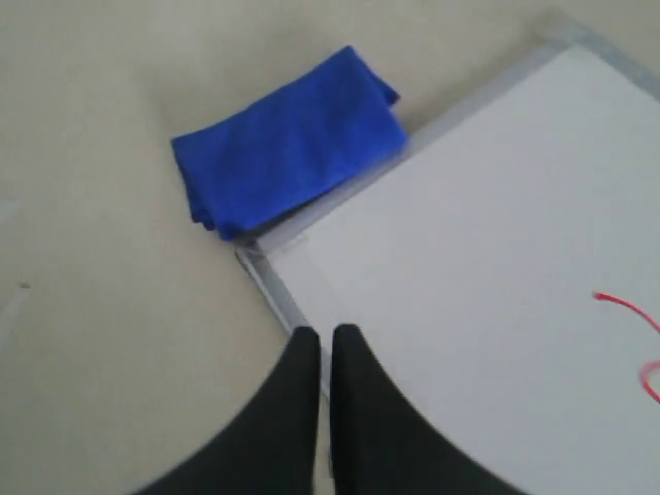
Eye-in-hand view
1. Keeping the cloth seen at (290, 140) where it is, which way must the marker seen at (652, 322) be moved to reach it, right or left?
left
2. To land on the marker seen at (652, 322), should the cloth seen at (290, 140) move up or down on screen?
down
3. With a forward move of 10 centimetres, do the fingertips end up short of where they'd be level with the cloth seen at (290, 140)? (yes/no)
yes
